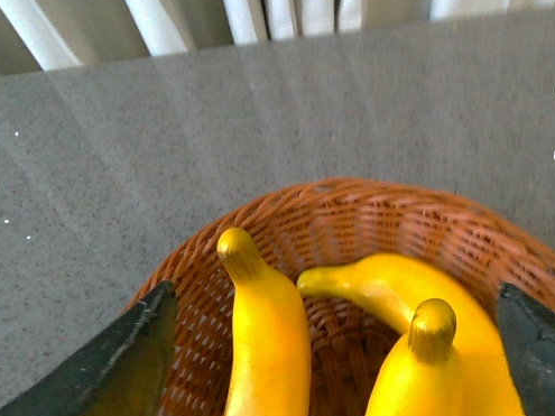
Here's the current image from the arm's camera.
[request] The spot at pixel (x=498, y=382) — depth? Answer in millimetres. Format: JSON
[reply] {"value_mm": 185}
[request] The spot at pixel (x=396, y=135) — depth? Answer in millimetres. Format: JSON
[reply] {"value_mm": 371}
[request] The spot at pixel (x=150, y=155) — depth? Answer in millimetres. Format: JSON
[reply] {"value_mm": 415}
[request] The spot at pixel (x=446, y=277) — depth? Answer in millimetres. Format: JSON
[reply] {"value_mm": 225}
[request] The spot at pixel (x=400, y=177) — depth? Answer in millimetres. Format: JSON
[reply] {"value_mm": 338}
